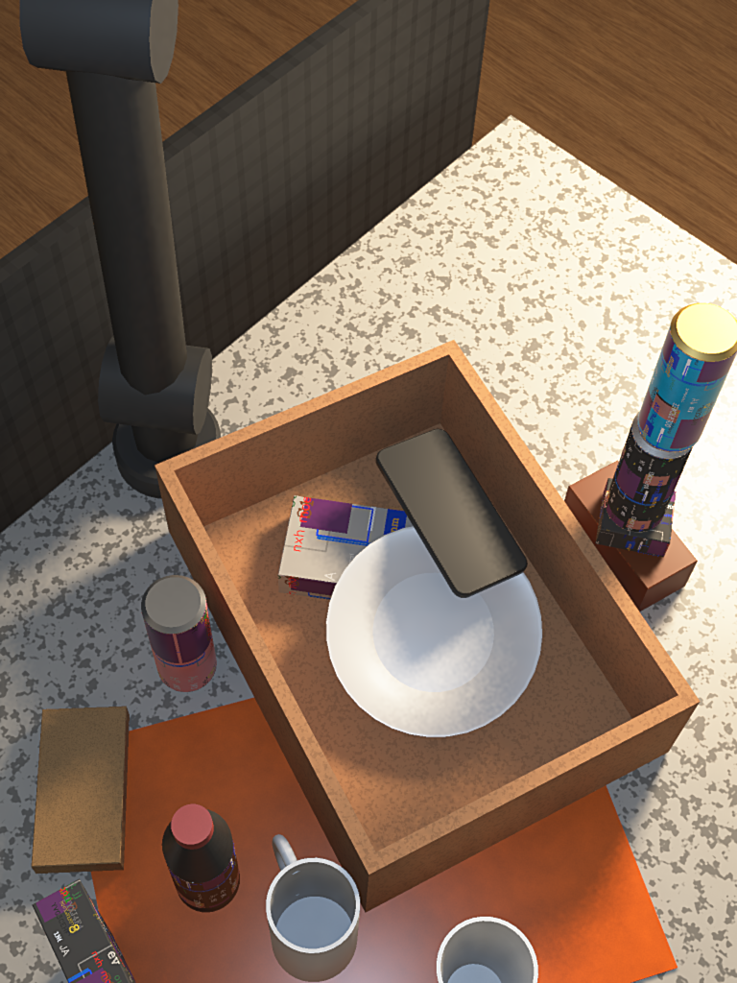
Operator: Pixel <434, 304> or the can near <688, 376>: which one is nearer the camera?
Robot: can near <688, 376>
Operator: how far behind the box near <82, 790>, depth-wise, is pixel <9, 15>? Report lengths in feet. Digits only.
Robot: 5.2
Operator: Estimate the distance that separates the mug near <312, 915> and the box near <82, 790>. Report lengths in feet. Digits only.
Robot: 0.7
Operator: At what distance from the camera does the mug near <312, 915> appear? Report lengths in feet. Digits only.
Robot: 3.7
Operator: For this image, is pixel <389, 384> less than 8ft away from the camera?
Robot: yes
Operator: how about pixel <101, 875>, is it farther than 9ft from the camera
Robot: no
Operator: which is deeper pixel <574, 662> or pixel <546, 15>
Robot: pixel <546, 15>
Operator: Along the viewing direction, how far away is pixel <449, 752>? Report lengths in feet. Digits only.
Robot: 4.0
